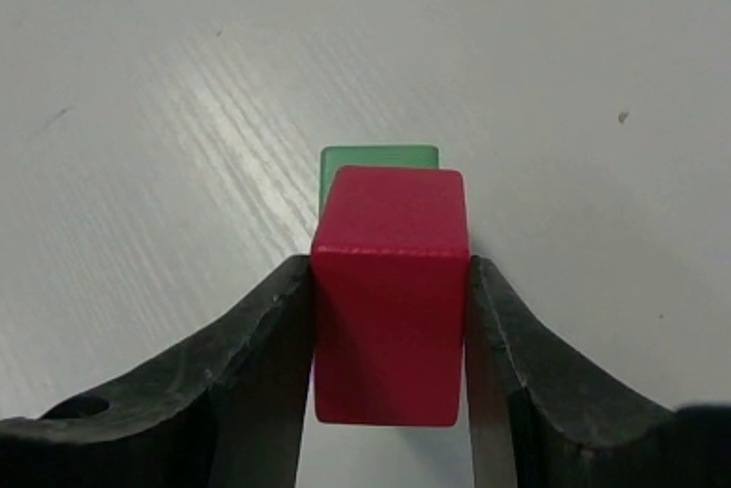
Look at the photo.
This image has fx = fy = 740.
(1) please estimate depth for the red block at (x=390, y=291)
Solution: 5.6 inches.
